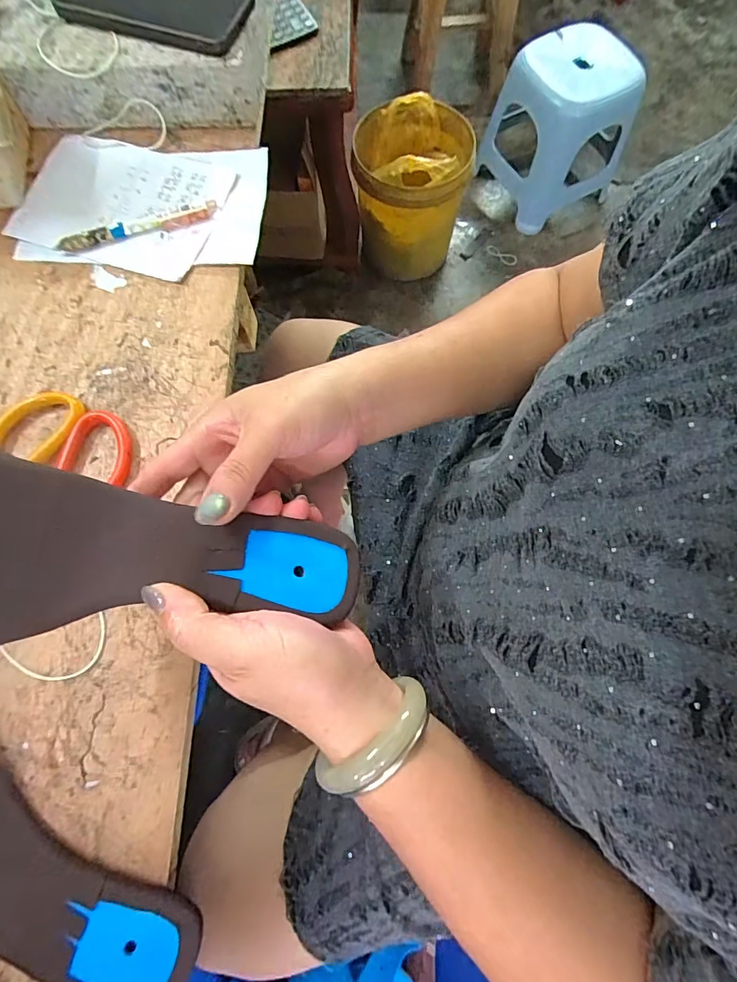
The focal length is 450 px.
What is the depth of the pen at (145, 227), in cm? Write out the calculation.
Edge pixels: (56, 248), (217, 209)
Real span parallel to the image plane ≈ 14.4 cm
Apparent span = √((217 − 56)² + (248 − 209)²) = 166 px
Distance from the camera = focal length × real span ÷ apparent span = 450 × 14.4 ÷ 166 = 39.0 cm
